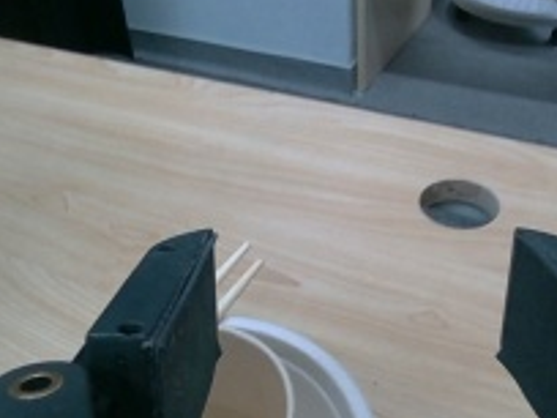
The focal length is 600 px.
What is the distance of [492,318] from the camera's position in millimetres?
299

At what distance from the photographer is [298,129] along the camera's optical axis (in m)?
0.46

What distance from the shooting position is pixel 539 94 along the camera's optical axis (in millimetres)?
1597

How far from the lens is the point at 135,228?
0.38 meters

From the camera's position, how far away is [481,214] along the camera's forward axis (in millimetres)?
380

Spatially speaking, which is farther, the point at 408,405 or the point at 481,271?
the point at 481,271

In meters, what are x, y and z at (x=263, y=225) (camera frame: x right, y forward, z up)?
(-0.009, 0.373, -0.011)

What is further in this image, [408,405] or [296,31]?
[296,31]

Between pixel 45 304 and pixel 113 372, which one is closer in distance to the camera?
pixel 113 372

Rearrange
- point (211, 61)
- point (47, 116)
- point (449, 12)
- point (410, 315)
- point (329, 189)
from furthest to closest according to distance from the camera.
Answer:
point (449, 12) → point (211, 61) → point (47, 116) → point (329, 189) → point (410, 315)

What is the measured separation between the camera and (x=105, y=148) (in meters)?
0.46

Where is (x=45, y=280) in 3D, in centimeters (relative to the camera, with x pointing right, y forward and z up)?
(-13.5, 35.2, -4.2)

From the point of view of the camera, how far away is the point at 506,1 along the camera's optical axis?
1.82 m

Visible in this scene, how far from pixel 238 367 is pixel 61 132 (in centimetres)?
33.3

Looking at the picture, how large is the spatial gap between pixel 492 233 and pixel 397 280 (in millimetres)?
70

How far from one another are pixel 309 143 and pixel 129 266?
0.530 ft

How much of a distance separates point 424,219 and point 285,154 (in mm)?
119

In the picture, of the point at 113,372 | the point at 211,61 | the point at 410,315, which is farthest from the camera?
the point at 211,61

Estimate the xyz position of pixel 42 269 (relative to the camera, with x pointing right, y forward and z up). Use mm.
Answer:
(-140, 360, -36)

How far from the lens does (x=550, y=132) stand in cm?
145.9

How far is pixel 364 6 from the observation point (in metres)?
1.54

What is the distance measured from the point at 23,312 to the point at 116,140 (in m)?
0.17

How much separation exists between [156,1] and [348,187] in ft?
5.31
